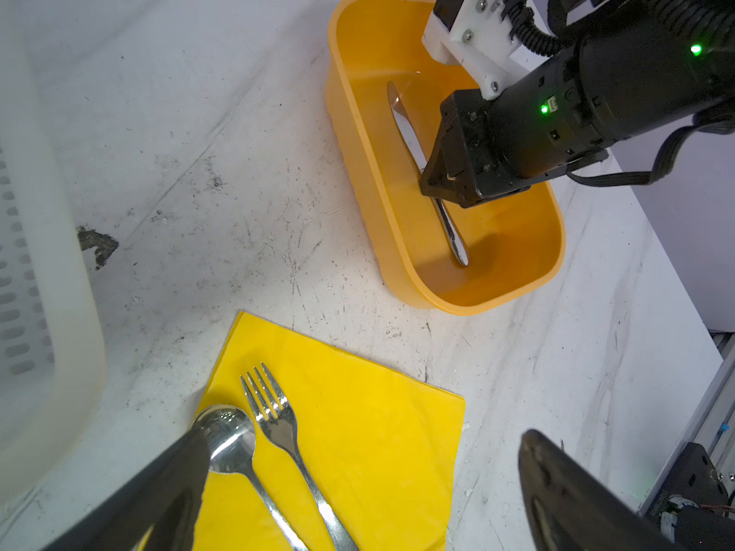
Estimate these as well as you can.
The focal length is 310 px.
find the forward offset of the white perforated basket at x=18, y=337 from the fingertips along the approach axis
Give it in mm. Roughly 81 mm
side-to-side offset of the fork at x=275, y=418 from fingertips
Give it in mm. 61 mm left
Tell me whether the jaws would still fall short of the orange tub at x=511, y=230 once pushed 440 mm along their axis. No
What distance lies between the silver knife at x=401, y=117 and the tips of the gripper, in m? Roughly 0.287 m
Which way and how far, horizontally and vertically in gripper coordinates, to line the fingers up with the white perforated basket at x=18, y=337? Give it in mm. 195 mm left, 22 mm down
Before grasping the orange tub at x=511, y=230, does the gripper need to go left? No
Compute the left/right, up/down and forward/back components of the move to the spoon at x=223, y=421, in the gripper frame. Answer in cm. 8.5 cm left, 7.2 cm down, 7.0 cm forward
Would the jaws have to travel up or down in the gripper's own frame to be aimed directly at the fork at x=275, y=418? Down
